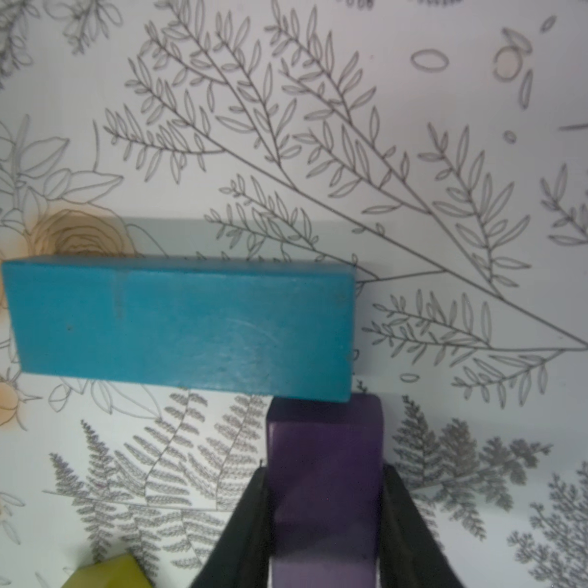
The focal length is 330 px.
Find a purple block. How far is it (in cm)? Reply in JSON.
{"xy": [323, 437], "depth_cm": 7.9}
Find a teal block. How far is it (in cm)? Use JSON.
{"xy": [248, 327], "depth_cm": 7.7}
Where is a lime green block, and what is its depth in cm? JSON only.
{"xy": [117, 568], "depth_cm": 11.4}
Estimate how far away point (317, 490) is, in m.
0.082
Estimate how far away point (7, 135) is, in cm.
9.1
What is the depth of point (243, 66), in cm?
7.9
